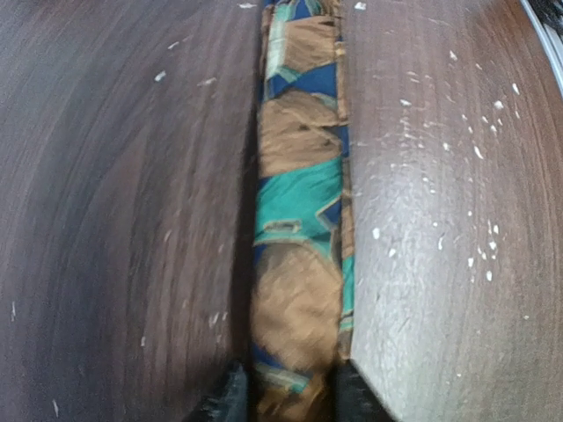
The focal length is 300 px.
depth of the spot at pixel (466,245)
A) 28.8cm B) 45.4cm C) 18.3cm D) 11.6cm
D

What is the distance between the camera and the spot at pixel (73,199)?
A) 21.0cm B) 10.5cm
B

Need depth of the spot at pixel (413,78) from the camera.
A) 28.0cm B) 13.5cm
B

Which of the spot at pixel (383,377) and the spot at pixel (425,178) is at the greater distance from the camera?
A) the spot at pixel (383,377) B) the spot at pixel (425,178)
B

What distance is the spot at pixel (138,77) from the camera at?
A) 12.1cm B) 17.7cm
A

